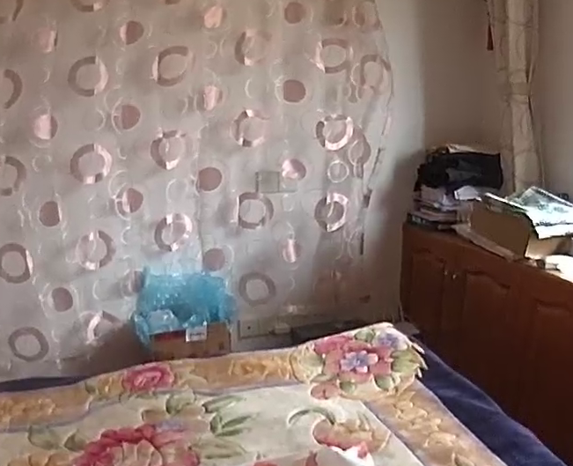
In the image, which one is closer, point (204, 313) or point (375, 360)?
point (375, 360)

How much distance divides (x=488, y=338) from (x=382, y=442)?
93.8cm

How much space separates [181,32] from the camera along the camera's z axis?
1887mm

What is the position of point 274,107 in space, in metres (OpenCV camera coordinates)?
(-0.053, -0.484, 2.047)

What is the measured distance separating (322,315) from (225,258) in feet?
1.56

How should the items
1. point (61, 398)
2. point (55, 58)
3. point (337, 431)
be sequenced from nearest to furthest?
point (337, 431) < point (61, 398) < point (55, 58)

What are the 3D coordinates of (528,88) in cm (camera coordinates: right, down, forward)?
(93.5, -63.0, 198.5)

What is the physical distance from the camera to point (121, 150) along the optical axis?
1.90 meters

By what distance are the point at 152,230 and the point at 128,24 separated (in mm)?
784

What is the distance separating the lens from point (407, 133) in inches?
88.93

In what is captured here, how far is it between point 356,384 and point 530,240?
797 mm

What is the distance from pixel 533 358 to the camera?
161.3 cm

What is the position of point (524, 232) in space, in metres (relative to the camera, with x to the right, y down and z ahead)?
(0.769, -0.031, 1.661)

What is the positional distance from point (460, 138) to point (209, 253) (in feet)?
3.97

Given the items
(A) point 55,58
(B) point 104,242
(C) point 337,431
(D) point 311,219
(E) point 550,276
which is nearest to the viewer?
(C) point 337,431

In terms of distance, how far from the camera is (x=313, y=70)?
2.06 meters

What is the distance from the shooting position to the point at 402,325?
2.23 meters

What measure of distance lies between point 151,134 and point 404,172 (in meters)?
1.05

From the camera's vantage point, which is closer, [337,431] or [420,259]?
[337,431]

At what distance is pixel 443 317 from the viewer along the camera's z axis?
2093 millimetres

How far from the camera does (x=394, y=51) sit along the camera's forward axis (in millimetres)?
2180

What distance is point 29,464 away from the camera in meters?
0.97

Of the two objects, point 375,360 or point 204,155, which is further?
point 204,155
